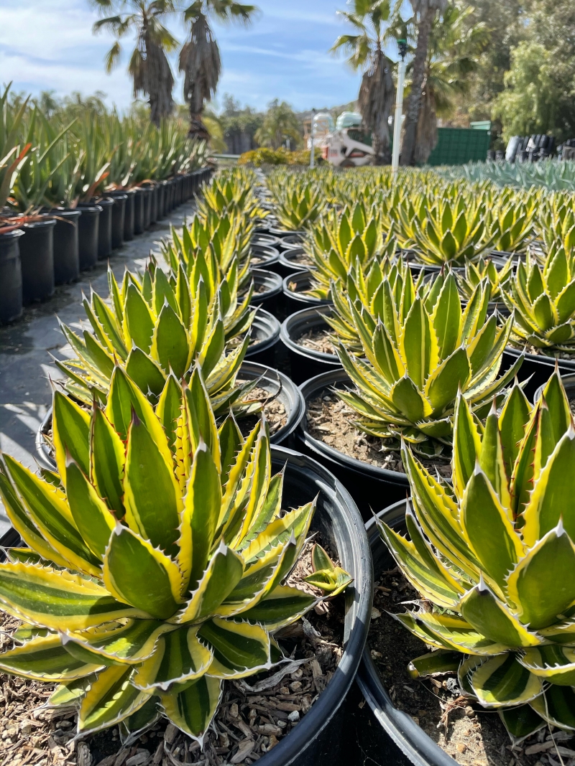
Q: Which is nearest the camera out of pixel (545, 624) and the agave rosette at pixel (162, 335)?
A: pixel (545, 624)
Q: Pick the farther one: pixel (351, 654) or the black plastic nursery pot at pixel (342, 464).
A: the black plastic nursery pot at pixel (342, 464)
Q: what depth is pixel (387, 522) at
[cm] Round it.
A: 87 centimetres
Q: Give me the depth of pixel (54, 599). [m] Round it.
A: 0.74 metres
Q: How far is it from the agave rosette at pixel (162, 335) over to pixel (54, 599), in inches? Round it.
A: 14 inches
